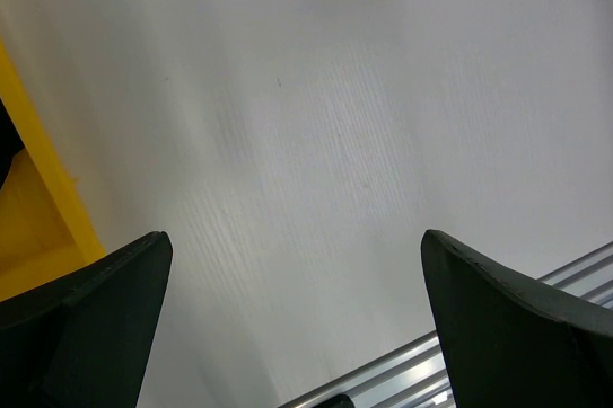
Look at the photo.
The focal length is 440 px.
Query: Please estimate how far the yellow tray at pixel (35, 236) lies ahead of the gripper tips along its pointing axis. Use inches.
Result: The yellow tray: 3.5 in.
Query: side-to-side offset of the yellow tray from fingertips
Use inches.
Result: Close to 7.2 in left.
